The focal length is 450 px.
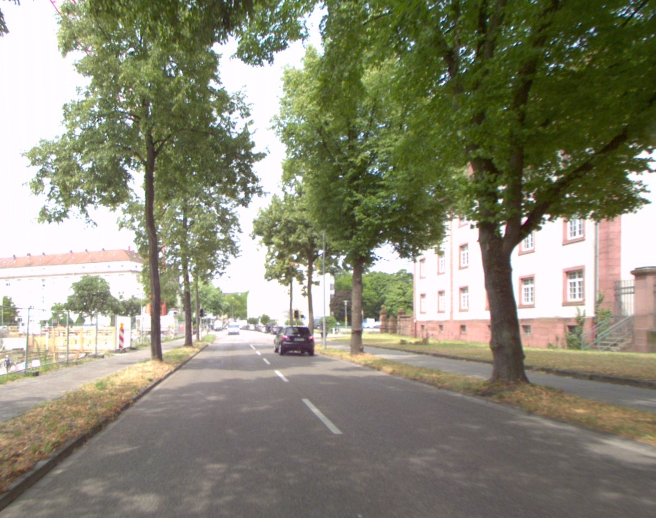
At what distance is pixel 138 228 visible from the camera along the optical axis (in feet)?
90.5

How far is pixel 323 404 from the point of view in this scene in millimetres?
9256

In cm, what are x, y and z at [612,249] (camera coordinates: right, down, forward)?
(1291, -19, 2535)

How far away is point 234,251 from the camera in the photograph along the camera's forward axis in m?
29.7

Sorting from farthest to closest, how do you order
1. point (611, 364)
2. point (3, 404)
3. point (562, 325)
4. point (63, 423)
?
point (562, 325) → point (611, 364) → point (3, 404) → point (63, 423)

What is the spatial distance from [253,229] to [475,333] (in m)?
18.4

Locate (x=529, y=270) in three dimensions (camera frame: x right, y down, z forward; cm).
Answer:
(1165, 99, 3114)

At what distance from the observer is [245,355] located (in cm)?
2349

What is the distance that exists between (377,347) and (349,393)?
18746mm

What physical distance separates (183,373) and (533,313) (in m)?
23.0

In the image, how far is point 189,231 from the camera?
27703 millimetres

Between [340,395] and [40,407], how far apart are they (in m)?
6.51

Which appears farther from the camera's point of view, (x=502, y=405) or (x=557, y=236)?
(x=557, y=236)

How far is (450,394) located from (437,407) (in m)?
1.48

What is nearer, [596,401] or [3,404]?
[3,404]

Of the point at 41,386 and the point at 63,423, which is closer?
the point at 63,423

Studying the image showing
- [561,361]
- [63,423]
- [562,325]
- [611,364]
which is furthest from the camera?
[562,325]

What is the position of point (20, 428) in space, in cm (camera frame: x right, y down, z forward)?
(-468, 253, 580)

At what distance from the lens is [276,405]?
9080mm

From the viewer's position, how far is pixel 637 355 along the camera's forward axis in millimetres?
21253

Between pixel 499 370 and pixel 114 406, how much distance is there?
7.82m

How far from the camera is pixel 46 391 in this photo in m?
9.36

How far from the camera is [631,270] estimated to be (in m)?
25.4
